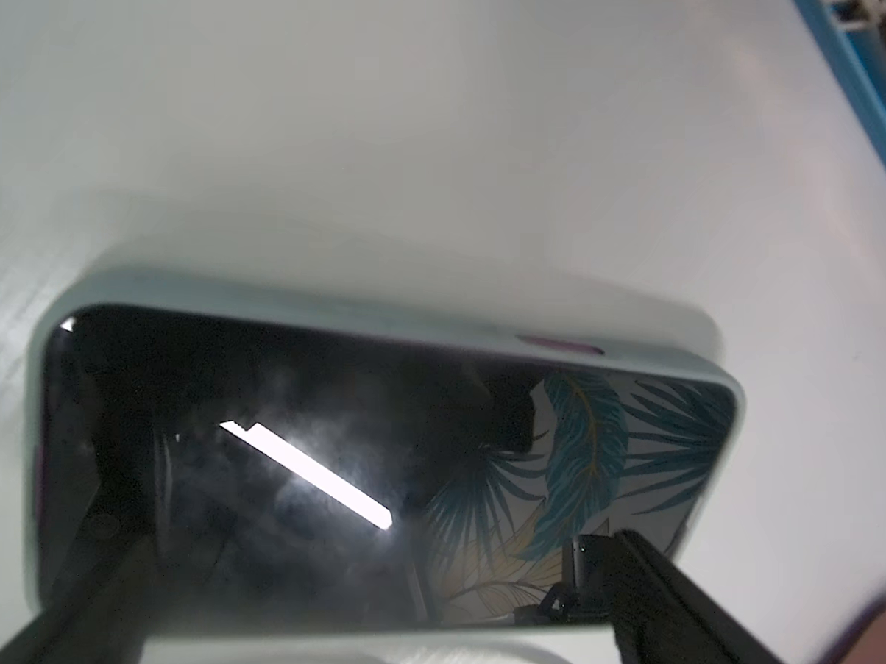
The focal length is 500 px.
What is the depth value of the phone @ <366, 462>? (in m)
0.098 m
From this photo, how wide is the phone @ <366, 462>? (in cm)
6.7 cm
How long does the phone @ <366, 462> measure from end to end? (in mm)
148 mm
